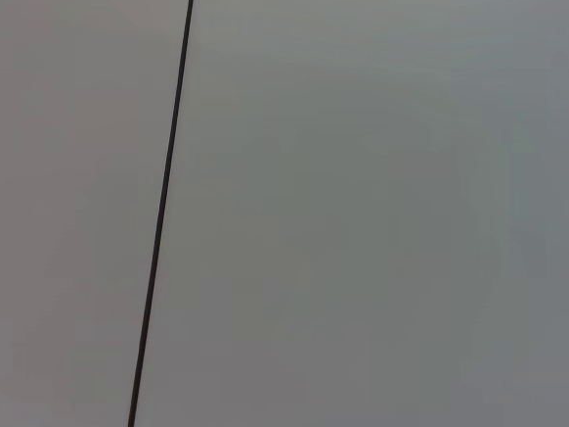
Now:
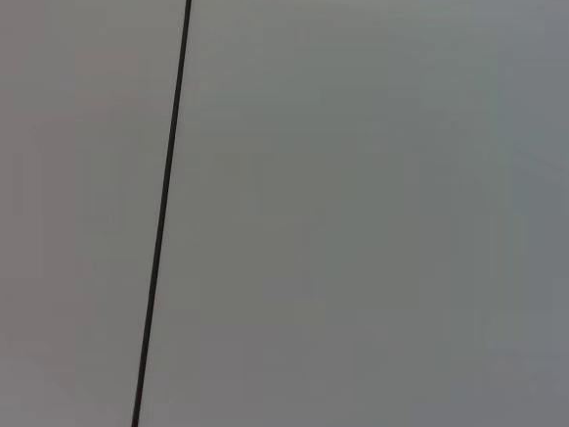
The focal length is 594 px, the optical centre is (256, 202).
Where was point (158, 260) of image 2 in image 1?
[149, 311]
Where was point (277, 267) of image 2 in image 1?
[264, 318]
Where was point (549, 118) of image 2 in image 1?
[522, 174]
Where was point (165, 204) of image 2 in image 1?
[156, 256]
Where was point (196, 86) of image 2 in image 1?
[188, 143]
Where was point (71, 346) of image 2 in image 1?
[62, 396]
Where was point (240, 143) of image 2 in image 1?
[229, 197]
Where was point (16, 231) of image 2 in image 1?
[11, 283]
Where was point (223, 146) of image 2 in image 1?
[213, 200]
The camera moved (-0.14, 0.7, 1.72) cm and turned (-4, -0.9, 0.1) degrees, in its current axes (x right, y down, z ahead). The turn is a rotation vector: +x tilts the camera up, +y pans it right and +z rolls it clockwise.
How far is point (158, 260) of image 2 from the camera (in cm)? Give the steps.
Match in image 1: (149, 311)
Lens distortion: small
Corrected for the turn = (149, 311) rotated by (4, 0.9, -0.1) degrees = (160, 269)
Parallax in y = 269 - 260 = 9 px, too small to triangulate
Depth by eye ≈ 36.6 cm
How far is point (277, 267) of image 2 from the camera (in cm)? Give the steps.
Match in image 1: (264, 318)
Lens distortion: small
Corrected for the turn = (264, 318) rotated by (4, 0.9, -0.1) degrees = (273, 275)
Parallax in y = 275 - 267 = 8 px, too small to triangulate
Depth by eye ≈ 37.3 cm
